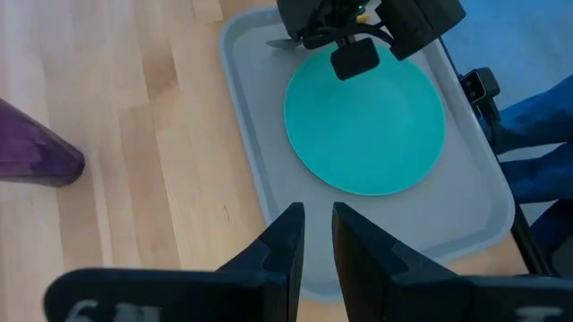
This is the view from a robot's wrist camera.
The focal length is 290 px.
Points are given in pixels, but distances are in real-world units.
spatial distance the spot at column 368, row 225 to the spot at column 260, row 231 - 0.342 m
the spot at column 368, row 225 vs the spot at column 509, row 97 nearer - the spot at column 368, row 225
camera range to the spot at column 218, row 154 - 0.432 m
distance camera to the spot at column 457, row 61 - 1.571 m
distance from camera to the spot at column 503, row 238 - 0.414 m
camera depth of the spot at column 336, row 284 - 0.391 m
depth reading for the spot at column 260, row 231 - 0.409 m
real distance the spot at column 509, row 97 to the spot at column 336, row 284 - 1.684 m
